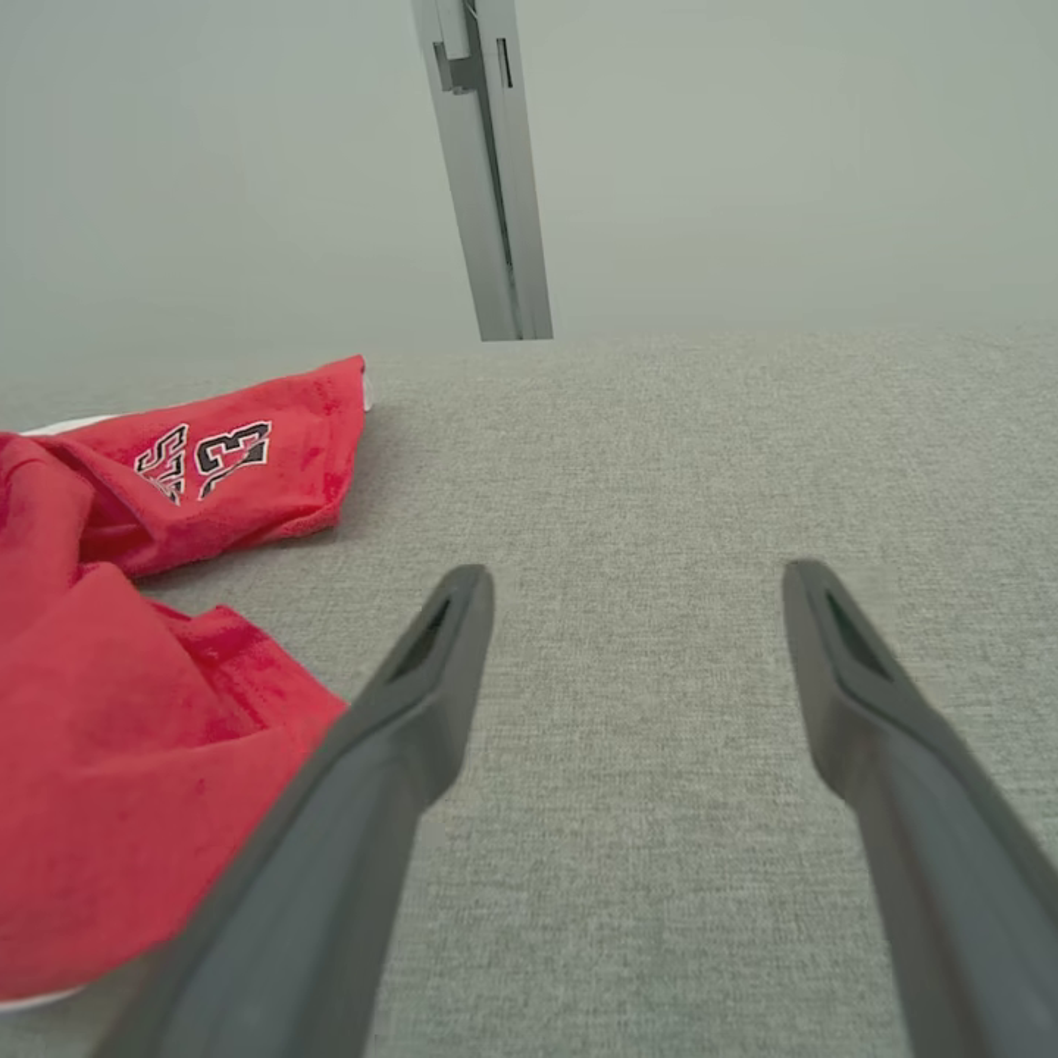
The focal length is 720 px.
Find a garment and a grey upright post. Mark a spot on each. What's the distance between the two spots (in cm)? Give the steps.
Garment: pixel (9, 735), depth ≈ 14.4 cm
Grey upright post: pixel (485, 163), depth ≈ 64.4 cm
Difference across the image ≈ 36.7 cm
Depth difference = 64.4 - 14.4 = 50.0 cm
Distance = √(difference across the image² + depth difference²) = √(36.7² + 50.0²) = 62.0 cm
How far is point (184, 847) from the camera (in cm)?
14.4
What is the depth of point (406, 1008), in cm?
14.7
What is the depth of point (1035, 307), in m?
0.681
